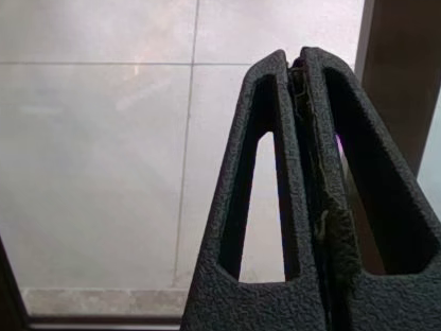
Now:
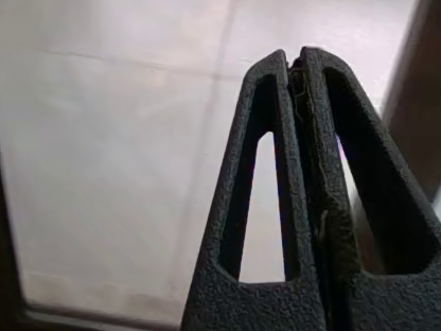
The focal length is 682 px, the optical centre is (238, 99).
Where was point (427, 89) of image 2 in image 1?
[403, 46]
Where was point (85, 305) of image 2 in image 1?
[90, 311]
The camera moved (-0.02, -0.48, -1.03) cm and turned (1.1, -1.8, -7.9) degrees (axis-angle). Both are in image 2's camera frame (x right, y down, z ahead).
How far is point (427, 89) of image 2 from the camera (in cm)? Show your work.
Match in image 1: (403, 46)
Lens distortion: small
Without the rotation = (403, 46) rotated by (-1.1, 1.8, 7.9) degrees = (430, 84)
Parallax in y = 84 - 89 = -5 px, too small to triangulate
Depth: about 60.8 cm
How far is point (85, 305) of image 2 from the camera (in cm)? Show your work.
Match in image 1: (90, 311)
Lens distortion: small
Without the rotation = (90, 311) rotated by (-1.1, 1.8, 7.9) degrees = (83, 303)
Parallax in x = 83 - 85 = -2 px, too small to triangulate
Depth: about 96.2 cm
